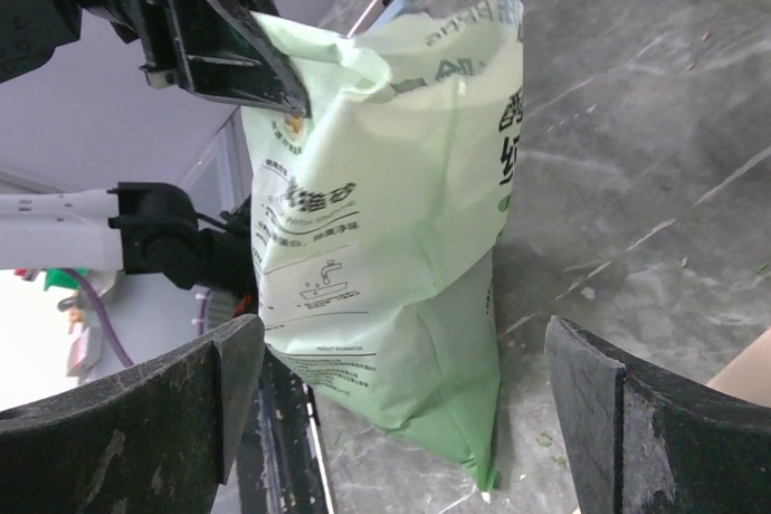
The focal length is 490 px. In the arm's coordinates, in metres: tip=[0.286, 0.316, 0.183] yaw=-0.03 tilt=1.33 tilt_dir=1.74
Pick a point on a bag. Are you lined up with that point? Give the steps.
Bag: at (383, 175)
Spot straight below the gripper: (606, 389)
Offset right in the image ≈ -0.031 m
Offset up in the image ≈ 0.078 m
Image right, in the arm's axes = (cos(yaw), sin(yaw)) = (cos(-0.03), sin(-0.03)) = (1.000, -0.030)
Image up, in the arm's axes = (-sin(yaw), cos(yaw)) = (0.030, 1.000)
Move = offset right · image right + offset up · image up = -0.031 · (1.000, -0.030) + 0.078 · (0.030, 1.000) = (-0.029, 0.079) m
New position = tip + move = (0.286, 0.316) + (-0.029, 0.079) = (0.257, 0.395) m
Length of the move = √((-0.029)² + 0.079²) = 0.084 m
Lined up (within 0.02 m)? 0.084 ≥ 0.02, so no
